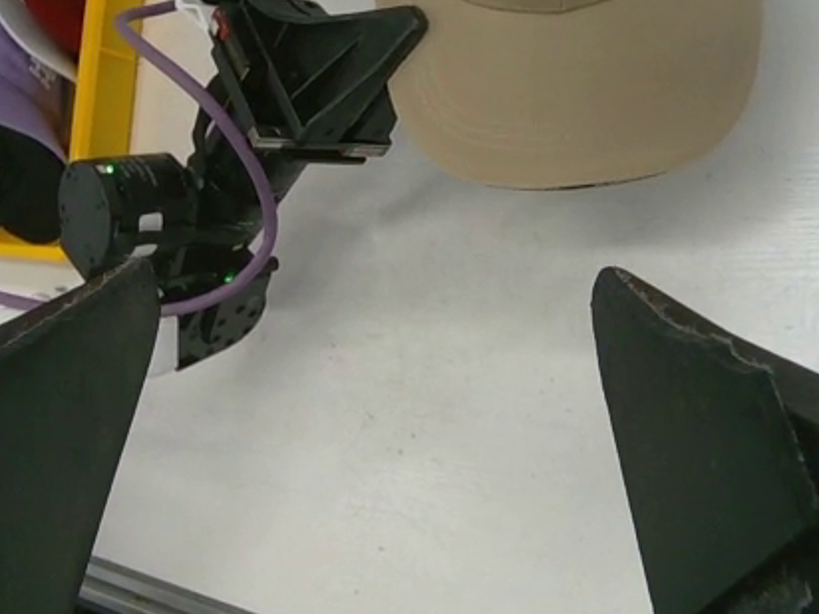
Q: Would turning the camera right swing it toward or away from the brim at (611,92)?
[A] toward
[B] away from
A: A
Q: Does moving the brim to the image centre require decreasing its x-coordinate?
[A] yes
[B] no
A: A
